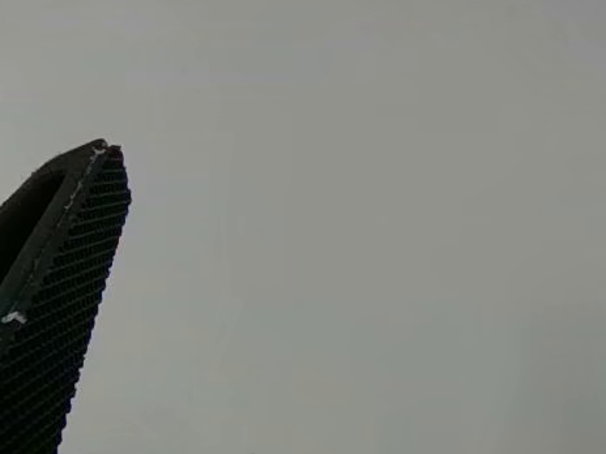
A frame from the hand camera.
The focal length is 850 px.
Estimate how far from the lens the point at 550,136 is.

Roughly 0.319 m

At what distance from the camera does the point at 324,339 appear?

Roughly 0.261 m

How far does the point at 204,313 lie from the point of view of this shot?

Roughly 0.273 m

